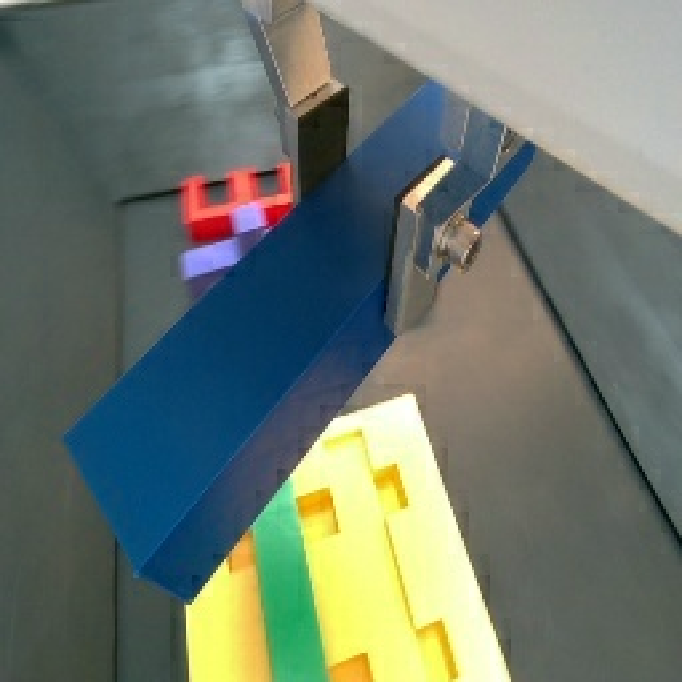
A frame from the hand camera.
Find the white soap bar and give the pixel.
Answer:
no white soap bar in this image
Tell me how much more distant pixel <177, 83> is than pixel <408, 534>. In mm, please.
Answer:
approximately 225 mm
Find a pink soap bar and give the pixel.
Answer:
pink soap bar not visible
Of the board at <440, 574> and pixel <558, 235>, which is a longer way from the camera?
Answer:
pixel <558, 235>
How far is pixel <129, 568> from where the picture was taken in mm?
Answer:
approximately 385 mm
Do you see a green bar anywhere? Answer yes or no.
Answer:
yes
